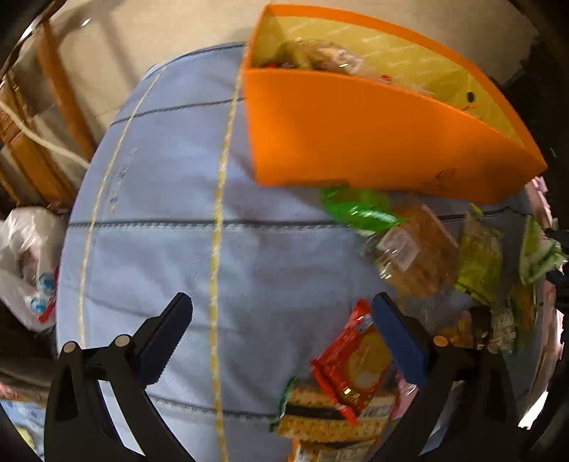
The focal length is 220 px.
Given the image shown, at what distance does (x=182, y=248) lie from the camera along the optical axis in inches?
6.93

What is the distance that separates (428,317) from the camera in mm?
158

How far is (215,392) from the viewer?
13.7 cm

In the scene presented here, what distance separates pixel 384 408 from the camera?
113 millimetres

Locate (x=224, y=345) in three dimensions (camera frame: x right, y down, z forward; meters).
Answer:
(-0.045, 0.087, 0.152)

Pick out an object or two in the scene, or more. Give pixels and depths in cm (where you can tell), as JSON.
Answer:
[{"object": "orange box", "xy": [356, 142], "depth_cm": 14.3}, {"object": "blue cloth", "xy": [160, 249], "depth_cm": 17.4}, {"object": "clear biscuit pack", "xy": [416, 249]}, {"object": "white plastic bag", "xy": [25, 256]}, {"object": "wooden chair", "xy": [57, 89]}]

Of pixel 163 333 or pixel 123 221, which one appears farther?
pixel 123 221

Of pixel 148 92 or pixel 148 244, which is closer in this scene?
pixel 148 244

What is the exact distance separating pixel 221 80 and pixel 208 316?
309 mm

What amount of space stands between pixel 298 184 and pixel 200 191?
92 millimetres

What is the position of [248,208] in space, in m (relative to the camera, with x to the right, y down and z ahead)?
(-0.029, -0.023, 0.190)

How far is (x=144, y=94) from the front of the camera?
25.1cm

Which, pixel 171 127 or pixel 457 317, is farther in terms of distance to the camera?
pixel 171 127

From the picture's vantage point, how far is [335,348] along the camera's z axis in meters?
0.139

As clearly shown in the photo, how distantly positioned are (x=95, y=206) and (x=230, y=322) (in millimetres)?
213

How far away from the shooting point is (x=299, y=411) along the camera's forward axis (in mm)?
119

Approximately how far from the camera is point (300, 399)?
0.407 ft

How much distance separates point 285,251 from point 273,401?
0.126 meters
